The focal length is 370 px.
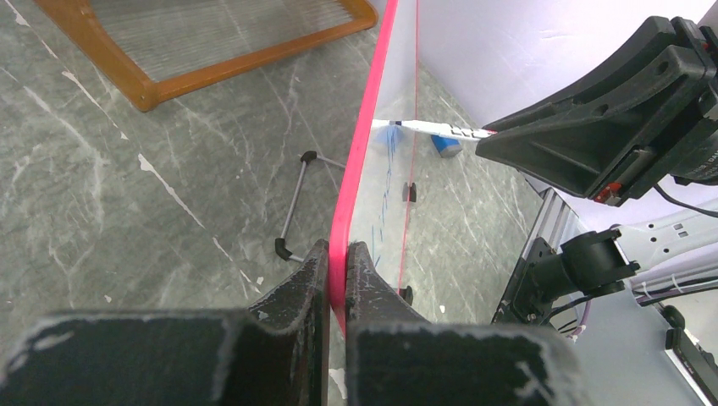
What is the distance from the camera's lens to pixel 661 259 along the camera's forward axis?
45.7 cm

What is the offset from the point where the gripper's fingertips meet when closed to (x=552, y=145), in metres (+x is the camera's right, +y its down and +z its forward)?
(0.137, -0.057, 0.094)

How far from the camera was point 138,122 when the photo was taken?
382 mm

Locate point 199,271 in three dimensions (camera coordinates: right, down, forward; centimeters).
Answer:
(-15.1, 6.2, 34.5)

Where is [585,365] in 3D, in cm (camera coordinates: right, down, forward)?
(36.6, 25.8, 58.2)

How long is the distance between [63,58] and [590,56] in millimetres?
791

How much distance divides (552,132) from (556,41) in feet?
1.852

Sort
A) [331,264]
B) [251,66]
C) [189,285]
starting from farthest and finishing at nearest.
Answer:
[251,66], [189,285], [331,264]

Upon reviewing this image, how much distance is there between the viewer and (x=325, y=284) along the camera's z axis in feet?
0.317

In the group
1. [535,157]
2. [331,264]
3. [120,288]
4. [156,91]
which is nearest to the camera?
[331,264]

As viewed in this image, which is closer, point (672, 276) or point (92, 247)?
point (92, 247)

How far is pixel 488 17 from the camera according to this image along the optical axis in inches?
28.28

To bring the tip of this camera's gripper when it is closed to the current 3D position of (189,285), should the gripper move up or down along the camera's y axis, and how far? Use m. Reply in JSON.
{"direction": "down", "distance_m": 0.056}

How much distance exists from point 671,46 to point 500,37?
607mm

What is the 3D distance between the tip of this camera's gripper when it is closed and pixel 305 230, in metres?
0.285

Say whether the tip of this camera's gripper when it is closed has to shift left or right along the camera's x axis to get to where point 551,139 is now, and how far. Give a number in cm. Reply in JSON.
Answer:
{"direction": "right", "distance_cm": 13.4}

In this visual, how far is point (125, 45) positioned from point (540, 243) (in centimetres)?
70.6

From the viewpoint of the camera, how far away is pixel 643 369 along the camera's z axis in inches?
26.40

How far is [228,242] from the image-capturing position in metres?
0.373

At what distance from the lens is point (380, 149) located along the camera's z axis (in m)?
0.198

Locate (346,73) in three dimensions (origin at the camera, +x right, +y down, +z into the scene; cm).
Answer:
(-1.9, -22.4, 61.7)

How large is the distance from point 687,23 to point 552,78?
22.07 inches

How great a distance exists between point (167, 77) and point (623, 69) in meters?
0.442

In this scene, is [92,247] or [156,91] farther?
[156,91]

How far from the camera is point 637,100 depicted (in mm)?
195

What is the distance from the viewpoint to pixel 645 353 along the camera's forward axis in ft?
2.300
